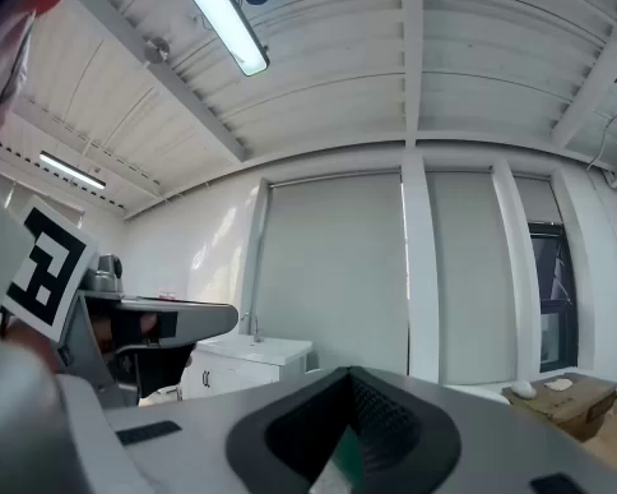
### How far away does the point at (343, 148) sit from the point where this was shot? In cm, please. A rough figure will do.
205

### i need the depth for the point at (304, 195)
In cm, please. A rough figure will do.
225

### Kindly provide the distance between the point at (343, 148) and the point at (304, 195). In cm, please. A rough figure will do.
69

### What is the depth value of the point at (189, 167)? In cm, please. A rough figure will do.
270

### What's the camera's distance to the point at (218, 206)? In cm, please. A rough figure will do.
254

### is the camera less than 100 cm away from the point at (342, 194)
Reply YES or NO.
NO.

